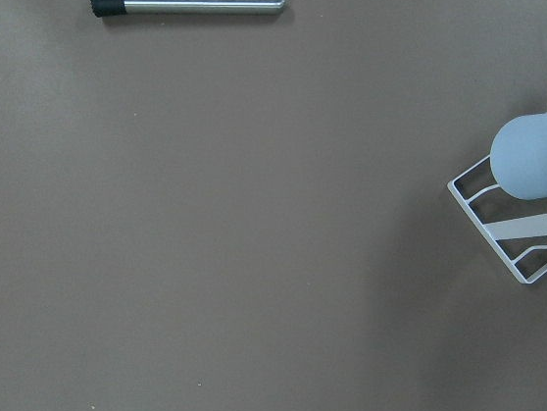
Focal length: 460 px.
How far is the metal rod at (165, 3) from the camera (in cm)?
48.8
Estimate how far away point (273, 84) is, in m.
0.50
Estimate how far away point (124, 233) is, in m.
0.48
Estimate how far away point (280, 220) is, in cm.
48.5
